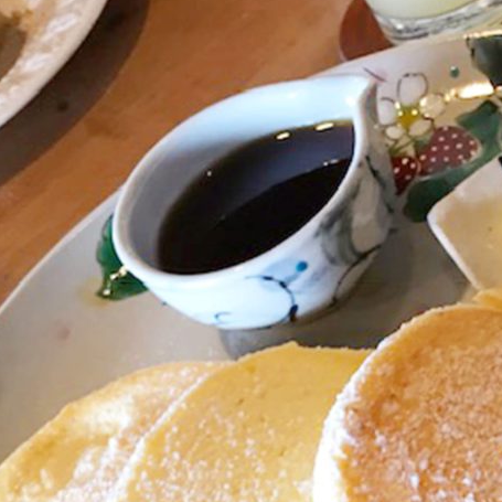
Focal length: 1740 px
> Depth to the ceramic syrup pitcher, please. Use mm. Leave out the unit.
442
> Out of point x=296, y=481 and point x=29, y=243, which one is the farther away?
point x=29, y=243
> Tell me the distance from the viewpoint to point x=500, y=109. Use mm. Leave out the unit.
497
